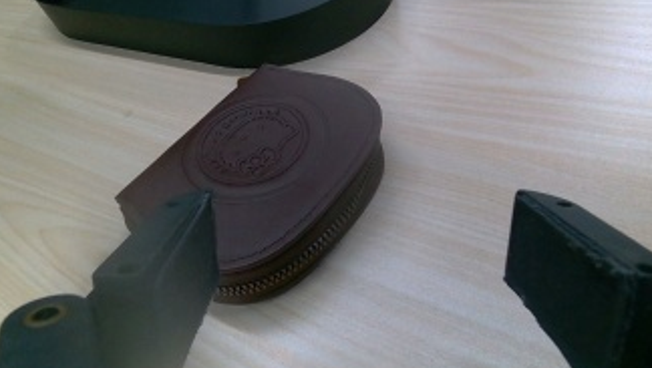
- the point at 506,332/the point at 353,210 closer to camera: point at 506,332
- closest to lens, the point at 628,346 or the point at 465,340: point at 628,346
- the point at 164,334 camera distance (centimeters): 6.8
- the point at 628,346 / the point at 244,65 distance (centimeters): 23.5
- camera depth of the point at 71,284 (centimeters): 18.7
